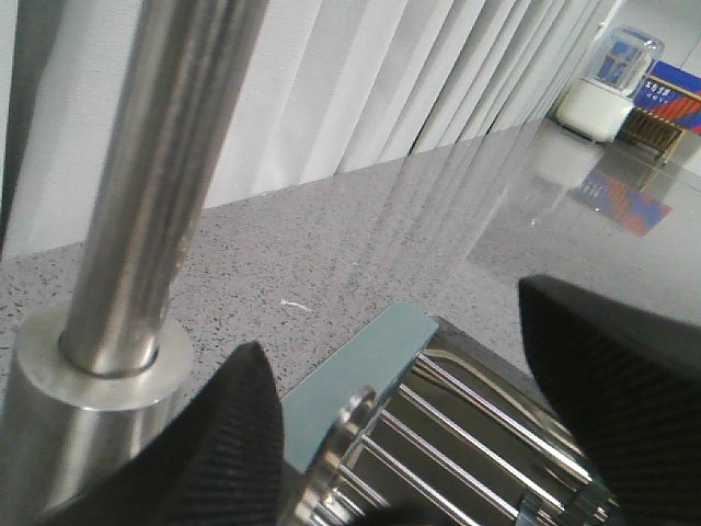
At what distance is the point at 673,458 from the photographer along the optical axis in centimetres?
7.9

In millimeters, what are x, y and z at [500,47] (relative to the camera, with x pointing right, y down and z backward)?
(232, -275, -786)

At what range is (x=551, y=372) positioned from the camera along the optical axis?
10.9cm

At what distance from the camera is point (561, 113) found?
159.3 cm

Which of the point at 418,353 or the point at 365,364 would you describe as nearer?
the point at 365,364

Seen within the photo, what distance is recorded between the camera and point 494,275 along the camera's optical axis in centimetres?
52.2

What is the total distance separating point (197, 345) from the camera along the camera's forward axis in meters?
0.28

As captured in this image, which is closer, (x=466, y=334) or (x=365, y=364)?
(x=365, y=364)

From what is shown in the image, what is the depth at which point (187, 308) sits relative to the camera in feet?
0.97

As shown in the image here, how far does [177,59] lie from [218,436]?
0.241ft

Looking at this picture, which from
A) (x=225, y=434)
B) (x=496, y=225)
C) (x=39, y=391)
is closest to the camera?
(x=225, y=434)

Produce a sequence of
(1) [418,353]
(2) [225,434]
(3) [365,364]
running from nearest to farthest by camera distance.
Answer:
1. (2) [225,434]
2. (3) [365,364]
3. (1) [418,353]

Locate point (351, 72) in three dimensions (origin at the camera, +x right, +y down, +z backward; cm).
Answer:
(1.1, -14.8, -48.3)

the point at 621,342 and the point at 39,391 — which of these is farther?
the point at 39,391

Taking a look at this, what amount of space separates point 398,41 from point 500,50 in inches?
13.52

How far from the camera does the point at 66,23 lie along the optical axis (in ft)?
0.77

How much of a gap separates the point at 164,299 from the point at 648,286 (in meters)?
0.69

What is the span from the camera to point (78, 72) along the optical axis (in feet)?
0.83

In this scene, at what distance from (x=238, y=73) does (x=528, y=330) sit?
0.272ft

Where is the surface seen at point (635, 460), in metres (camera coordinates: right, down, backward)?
(0.047, 0.035, -0.087)

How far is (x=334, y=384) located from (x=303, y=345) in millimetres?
30

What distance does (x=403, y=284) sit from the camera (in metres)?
0.44

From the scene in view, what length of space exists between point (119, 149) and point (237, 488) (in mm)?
76
